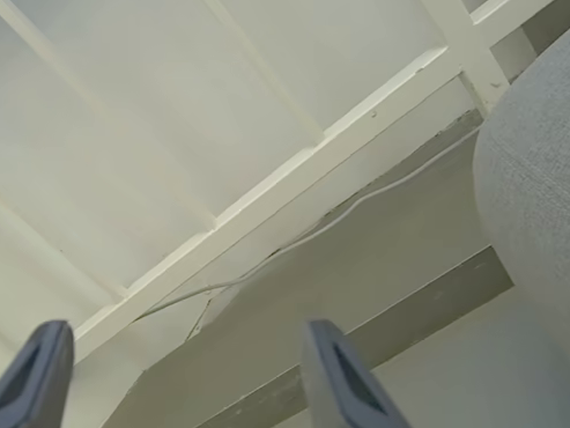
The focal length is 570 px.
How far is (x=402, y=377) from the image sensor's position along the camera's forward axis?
0.727 metres

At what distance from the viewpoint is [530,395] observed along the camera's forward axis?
61.2 centimetres

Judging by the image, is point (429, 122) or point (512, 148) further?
point (429, 122)

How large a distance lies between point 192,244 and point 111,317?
0.576ft

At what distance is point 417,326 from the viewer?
746 mm

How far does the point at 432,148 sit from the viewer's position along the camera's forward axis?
3.114ft

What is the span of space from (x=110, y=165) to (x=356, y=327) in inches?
20.39

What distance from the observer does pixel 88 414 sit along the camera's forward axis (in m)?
0.950

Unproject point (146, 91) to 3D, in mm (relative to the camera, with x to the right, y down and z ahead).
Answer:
(-225, -200, 935)

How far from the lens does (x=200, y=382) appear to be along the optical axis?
0.875m

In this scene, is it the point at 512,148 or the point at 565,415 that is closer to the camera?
the point at 512,148

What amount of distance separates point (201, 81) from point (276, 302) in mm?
374

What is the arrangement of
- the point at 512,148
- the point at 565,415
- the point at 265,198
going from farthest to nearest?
1. the point at 265,198
2. the point at 565,415
3. the point at 512,148

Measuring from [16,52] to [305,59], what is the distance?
465mm

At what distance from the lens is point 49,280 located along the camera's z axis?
3.057 feet

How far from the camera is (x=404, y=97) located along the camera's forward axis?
2.507 feet

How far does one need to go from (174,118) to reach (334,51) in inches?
10.73

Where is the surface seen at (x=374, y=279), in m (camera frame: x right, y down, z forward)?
(0.118, 0.090, 0.798)

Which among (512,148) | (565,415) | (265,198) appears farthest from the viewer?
(265,198)

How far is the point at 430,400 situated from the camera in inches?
26.67

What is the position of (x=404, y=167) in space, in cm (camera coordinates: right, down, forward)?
(18.2, -6.9, 96.4)

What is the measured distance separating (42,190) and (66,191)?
0.043m

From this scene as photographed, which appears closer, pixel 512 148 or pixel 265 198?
pixel 512 148
